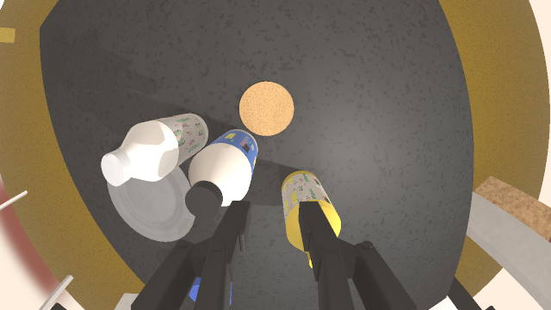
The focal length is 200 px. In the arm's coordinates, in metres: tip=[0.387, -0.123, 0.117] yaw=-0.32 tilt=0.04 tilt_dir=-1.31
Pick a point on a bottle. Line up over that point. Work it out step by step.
Bottle: at (220, 173)
Spot straight below the gripper: (272, 140)
Gap right in the picture ≈ -0.047 m
Gap up in the picture ≈ 0.000 m
Picture right, in the arm's axes = (cos(yaw), sin(yaw)) = (cos(-0.32), sin(-0.32)) = (0.949, -0.315)
Picture up, in the arm's axes = (-sin(yaw), cos(yaw)) = (0.315, 0.949)
Move = gap right · picture right + gap up · picture up = -0.047 · (0.949, -0.315) + 0.000 · (0.315, 0.949) = (-0.045, 0.015) m
New position = tip + move = (0.387, -0.123) + (-0.045, 0.015) = (0.342, -0.108) m
Length of the move = √((-0.045)² + 0.015²) = 0.047 m
Lined up before the move (within 0.02 m)? 0.047 ≥ 0.02, so no
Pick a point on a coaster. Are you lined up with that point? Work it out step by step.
Coaster: at (266, 108)
Spot straight below the gripper: (272, 140)
Gap right in the picture ≈ -0.010 m
Gap up in the picture ≈ 0.052 m
Picture right, in the arm's axes = (cos(yaw), sin(yaw)) = (cos(-0.32), sin(-0.32)) = (0.949, -0.315)
Picture up, in the arm's axes = (-sin(yaw), cos(yaw)) = (0.315, 0.949)
Move = gap right · picture right + gap up · picture up = -0.010 · (0.949, -0.315) + 0.052 · (0.315, 0.949) = (0.007, 0.052) m
New position = tip + move = (0.387, -0.123) + (0.007, 0.052) = (0.394, -0.071) m
Length of the move = √(0.007² + 0.052²) = 0.052 m
Lined up (within 0.02 m)? 0.052 ≥ 0.02, so no
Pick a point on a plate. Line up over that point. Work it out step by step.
Plate: at (155, 206)
Spot straight below the gripper: (272, 140)
Gap right in the picture ≈ -0.240 m
Gap up in the picture ≈ -0.131 m
Picture right, in the arm's axes = (cos(yaw), sin(yaw)) = (cos(-0.32), sin(-0.32)) = (0.949, -0.315)
Picture up, in the arm's axes = (-sin(yaw), cos(yaw)) = (0.315, 0.949)
Move = gap right · picture right + gap up · picture up = -0.240 · (0.949, -0.315) + (-0.131) · (0.315, 0.949) = (-0.269, -0.049) m
New position = tip + move = (0.387, -0.123) + (-0.269, -0.049) = (0.118, -0.172) m
Length of the move = √((-0.269)² + (-0.049)²) = 0.273 m
Lined up before the move (within 0.02 m)? 0.273 ≥ 0.02, so no
